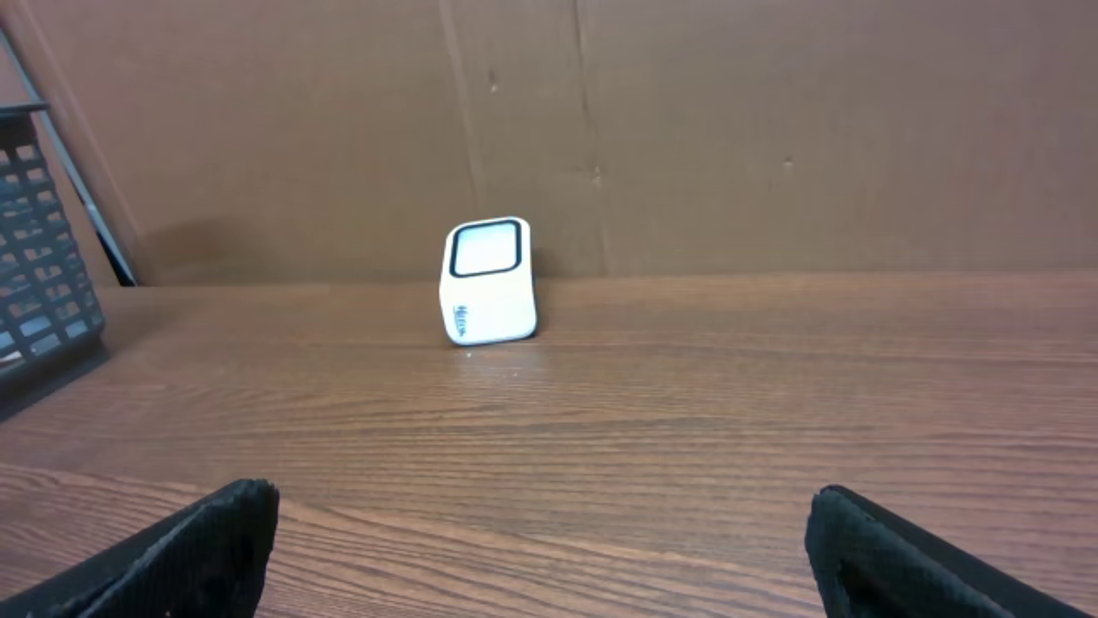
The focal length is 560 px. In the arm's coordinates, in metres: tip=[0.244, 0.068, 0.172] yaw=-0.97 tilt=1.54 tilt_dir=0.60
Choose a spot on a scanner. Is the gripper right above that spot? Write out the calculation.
Scanner: at (489, 284)
Spot straight below the gripper: below the image
Offset right in the image: about -0.072 m
Offset up in the image: about 0.408 m
Image right, in the arm's axes = (cos(yaw), sin(yaw)) = (cos(-0.97), sin(-0.97)) = (0.565, -0.825)
Image up, in the arm's axes = (-sin(yaw), cos(yaw)) = (0.825, 0.565)
Move = offset right * image right + offset up * image up = -0.072 * (0.565, -0.825) + 0.408 * (0.825, 0.565) = (0.296, 0.290) m
Goal = tip + move = (0.244, 0.068) + (0.296, 0.290) = (0.540, 0.358) m
Distance to move = sqrt(0.296^2 + 0.290^2) = 0.414 m
Lined up (within 0.02 m)? 0.414 >= 0.02, so no
